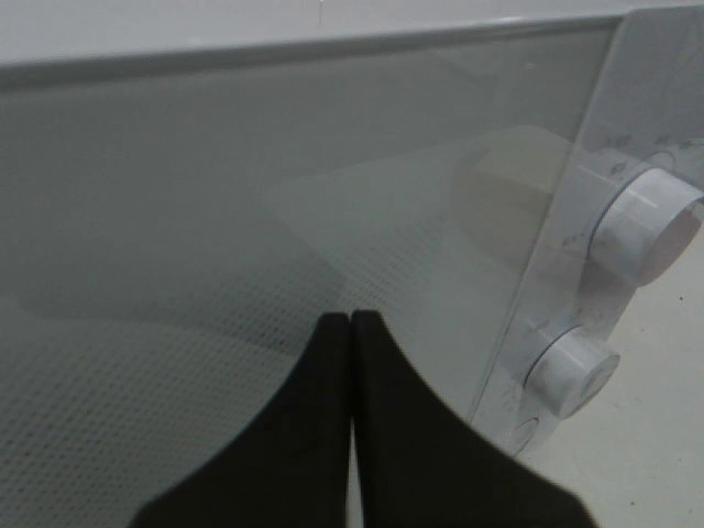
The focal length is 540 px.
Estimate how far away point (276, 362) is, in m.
0.123
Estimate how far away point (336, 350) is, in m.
0.099
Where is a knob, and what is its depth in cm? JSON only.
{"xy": [575, 367], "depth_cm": 20.2}
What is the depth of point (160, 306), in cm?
9.6
